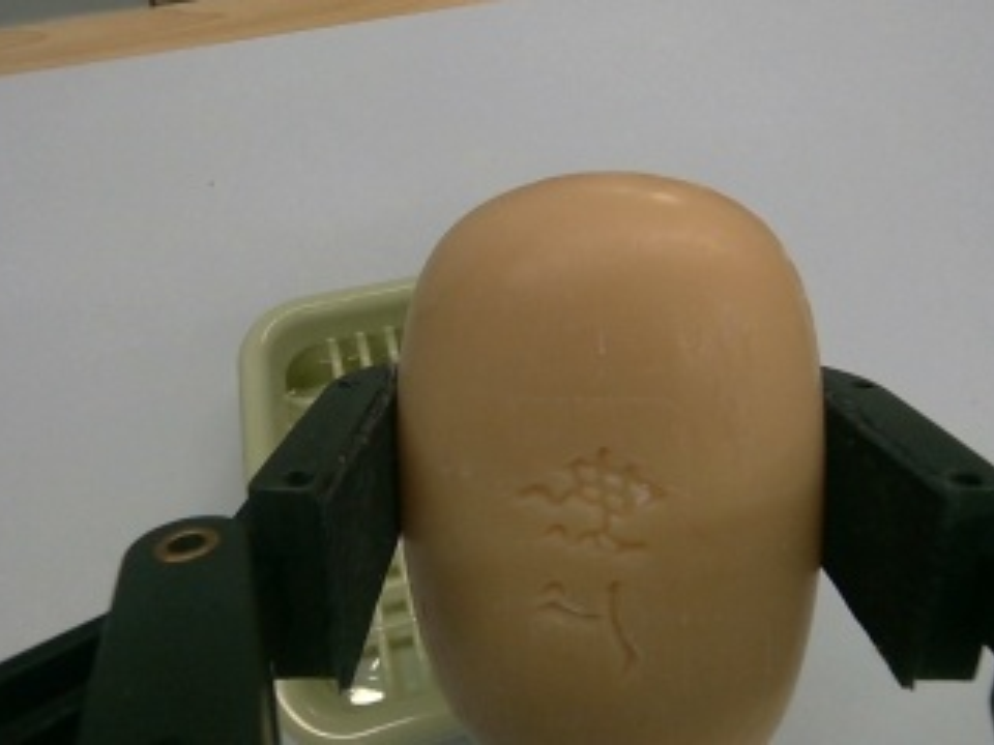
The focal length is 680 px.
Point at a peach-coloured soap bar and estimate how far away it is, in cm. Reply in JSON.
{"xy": [610, 386], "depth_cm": 7.5}
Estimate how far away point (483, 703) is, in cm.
8.2
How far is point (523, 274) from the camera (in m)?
0.076
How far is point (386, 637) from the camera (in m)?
0.165
